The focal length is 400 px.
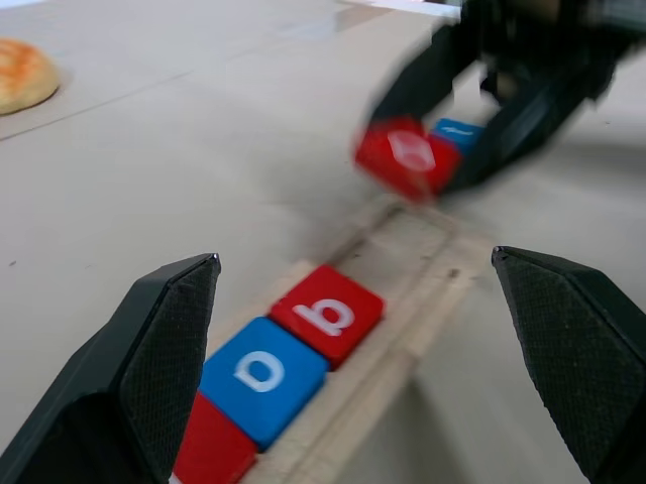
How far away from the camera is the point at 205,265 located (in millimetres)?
96

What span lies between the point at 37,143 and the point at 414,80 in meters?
0.233

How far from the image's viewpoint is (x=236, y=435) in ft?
0.350

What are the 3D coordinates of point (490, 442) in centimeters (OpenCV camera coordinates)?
(4.9, 5.9, 11.5)

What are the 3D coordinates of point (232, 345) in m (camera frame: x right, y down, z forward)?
(-0.029, 0.033, 0.128)

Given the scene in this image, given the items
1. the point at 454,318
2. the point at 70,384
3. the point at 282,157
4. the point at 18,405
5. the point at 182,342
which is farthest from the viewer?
the point at 282,157

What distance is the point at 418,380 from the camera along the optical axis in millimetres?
131

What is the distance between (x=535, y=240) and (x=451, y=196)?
0.266 ft

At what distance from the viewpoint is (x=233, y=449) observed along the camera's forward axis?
0.104 metres

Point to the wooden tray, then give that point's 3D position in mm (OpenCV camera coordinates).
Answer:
[424,265], at (43, 10, 171)

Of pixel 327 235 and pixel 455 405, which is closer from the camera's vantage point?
pixel 455 405

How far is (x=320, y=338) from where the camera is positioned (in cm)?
13.1

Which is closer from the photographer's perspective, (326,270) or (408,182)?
(408,182)

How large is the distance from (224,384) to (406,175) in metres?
0.087

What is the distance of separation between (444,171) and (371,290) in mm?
54

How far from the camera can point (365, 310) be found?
141 millimetres

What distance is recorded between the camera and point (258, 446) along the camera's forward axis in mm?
107

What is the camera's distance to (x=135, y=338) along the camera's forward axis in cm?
6.3
